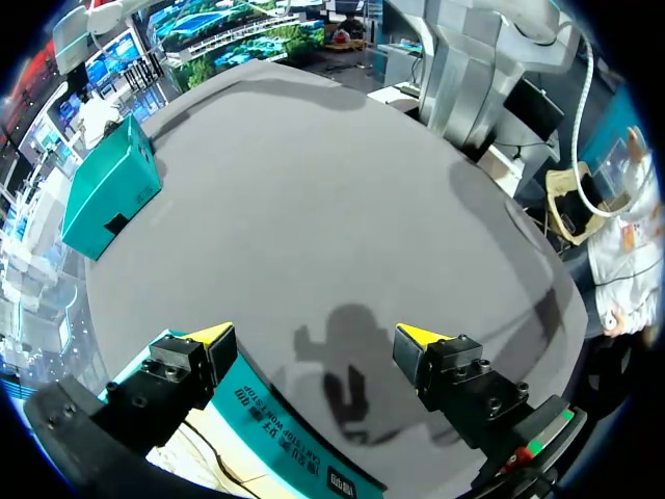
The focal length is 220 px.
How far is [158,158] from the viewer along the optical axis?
47.0 centimetres

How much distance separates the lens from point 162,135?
523 mm

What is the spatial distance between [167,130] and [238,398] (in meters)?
0.81

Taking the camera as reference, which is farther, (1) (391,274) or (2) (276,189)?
(2) (276,189)

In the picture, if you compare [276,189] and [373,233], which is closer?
[373,233]

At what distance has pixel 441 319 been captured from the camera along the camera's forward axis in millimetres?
288

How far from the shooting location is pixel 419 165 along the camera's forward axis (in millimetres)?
403

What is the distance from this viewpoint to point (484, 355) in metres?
0.26

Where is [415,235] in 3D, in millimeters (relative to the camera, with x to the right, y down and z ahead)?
(148, -22, 344)

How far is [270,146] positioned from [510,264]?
55.9 cm

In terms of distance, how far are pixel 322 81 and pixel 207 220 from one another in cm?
57.2

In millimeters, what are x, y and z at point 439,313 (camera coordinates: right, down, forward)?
(172, 98, 292)

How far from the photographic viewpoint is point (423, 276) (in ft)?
1.04

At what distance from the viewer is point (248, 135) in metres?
0.46

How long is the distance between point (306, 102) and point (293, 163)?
0.836 ft

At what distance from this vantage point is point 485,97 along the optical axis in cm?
46.0

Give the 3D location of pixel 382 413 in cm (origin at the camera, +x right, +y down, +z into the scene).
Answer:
(8.1, 23.2, 24.0)

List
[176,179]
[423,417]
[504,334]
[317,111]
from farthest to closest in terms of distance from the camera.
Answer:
1. [317,111]
2. [176,179]
3. [504,334]
4. [423,417]

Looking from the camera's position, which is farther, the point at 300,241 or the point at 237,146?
the point at 237,146

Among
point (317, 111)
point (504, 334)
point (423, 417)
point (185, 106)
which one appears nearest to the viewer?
point (423, 417)

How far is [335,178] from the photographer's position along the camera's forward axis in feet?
1.29

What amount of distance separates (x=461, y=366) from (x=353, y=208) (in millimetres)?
323

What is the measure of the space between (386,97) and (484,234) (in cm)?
90.1
